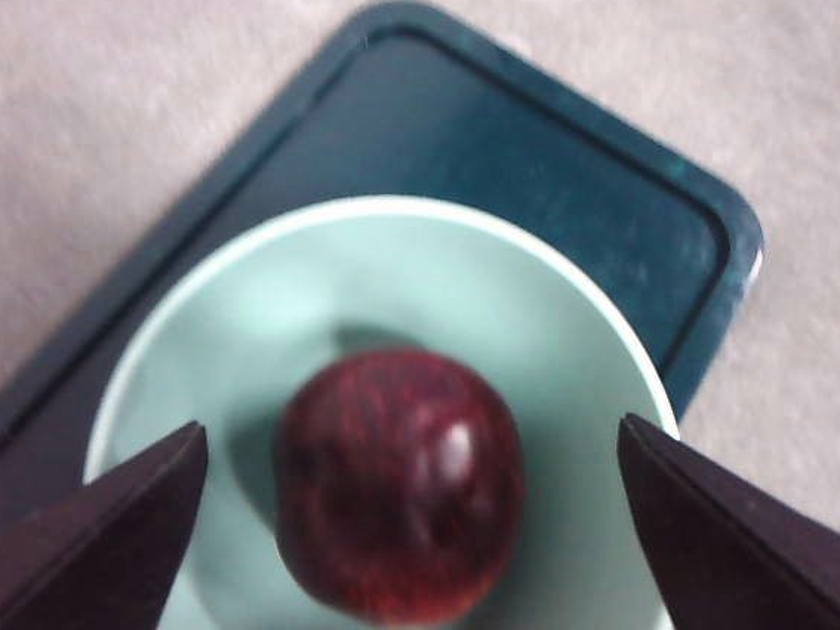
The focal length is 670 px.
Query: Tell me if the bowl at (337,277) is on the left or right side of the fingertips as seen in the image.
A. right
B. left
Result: B. left
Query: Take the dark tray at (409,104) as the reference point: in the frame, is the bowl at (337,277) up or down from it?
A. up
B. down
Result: B. down
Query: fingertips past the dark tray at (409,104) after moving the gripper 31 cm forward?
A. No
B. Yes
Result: B. Yes
